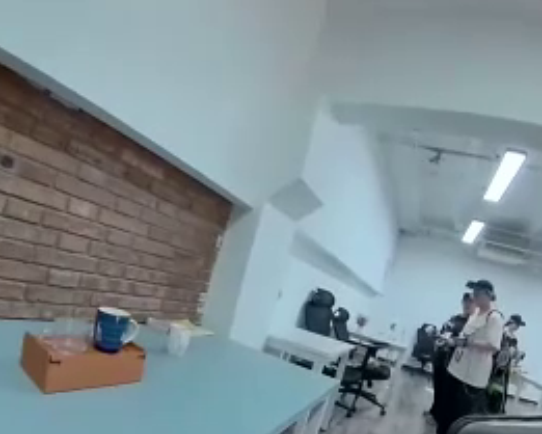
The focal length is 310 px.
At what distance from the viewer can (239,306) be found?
1504mm

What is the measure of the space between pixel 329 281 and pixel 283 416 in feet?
8.83

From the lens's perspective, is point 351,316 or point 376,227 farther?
point 376,227

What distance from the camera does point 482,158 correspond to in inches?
121.12

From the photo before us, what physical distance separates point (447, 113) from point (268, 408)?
154.1 centimetres

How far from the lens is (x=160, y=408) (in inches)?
21.53

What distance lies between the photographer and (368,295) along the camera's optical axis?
490.4 centimetres

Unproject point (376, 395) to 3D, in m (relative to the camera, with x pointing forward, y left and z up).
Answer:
(3.152, -1.250, -2.070)

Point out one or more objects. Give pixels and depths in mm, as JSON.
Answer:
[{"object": "distant table", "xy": [144, 410], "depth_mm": 518}, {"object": "blue cup", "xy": [113, 327], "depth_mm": 605}]

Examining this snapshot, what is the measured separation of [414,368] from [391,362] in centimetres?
210.7

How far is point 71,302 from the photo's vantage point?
94.4cm

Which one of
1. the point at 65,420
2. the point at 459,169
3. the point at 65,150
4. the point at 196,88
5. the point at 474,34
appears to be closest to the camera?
the point at 65,420

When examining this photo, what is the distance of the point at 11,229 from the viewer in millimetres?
771

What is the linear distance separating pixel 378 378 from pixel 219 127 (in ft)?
9.30

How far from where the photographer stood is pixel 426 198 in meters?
4.50

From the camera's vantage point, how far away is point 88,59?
0.80 m

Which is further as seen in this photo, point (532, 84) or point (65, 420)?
point (532, 84)

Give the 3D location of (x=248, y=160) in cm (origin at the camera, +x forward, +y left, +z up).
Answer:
(150.4, 10.7, 26.5)
